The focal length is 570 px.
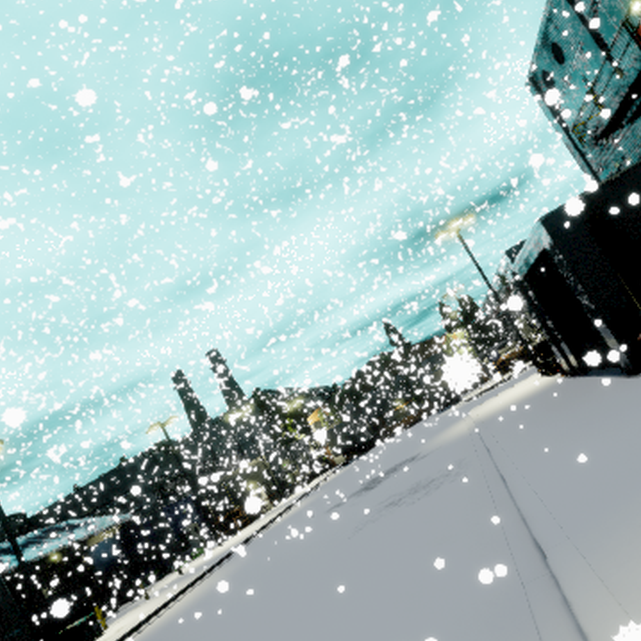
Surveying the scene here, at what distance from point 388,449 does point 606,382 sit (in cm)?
3887

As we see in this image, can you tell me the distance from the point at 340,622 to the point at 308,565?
23.4 feet

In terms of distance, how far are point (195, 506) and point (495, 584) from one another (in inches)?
2141

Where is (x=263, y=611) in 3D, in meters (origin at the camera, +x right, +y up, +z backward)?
(-1.30, -6.85, -13.46)

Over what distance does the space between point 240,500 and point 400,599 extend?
51626 millimetres

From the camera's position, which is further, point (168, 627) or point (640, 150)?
point (640, 150)

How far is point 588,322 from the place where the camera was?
1805cm

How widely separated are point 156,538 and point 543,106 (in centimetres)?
4529

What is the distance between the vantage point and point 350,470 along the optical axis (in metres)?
48.9

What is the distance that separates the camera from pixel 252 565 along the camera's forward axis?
23.2 m

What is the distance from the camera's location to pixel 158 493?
53073mm

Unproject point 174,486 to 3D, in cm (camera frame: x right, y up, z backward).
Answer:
(-1386, -1607, -5609)

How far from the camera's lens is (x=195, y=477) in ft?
190

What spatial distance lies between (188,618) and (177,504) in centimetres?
3766

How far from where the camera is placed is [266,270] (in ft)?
31.7

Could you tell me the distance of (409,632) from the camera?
7231 millimetres

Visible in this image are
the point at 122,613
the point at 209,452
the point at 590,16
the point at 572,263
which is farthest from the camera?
the point at 209,452

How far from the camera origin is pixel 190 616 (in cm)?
1906

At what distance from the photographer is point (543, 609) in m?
5.56

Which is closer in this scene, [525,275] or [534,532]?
[534,532]

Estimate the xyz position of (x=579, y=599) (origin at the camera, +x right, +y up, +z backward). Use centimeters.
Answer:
(231, -248, -486)

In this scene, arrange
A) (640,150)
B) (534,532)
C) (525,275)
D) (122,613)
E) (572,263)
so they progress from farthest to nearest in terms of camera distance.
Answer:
(122,613) → (640,150) → (525,275) → (572,263) → (534,532)
